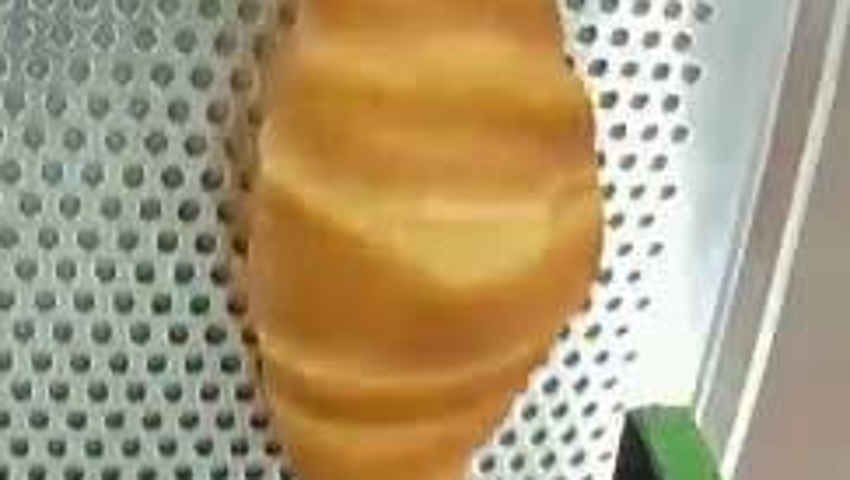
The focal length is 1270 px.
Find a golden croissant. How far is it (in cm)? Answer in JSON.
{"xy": [425, 190], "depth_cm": 21.2}
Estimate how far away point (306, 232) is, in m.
0.219
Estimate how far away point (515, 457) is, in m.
0.290
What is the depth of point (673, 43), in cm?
26.6
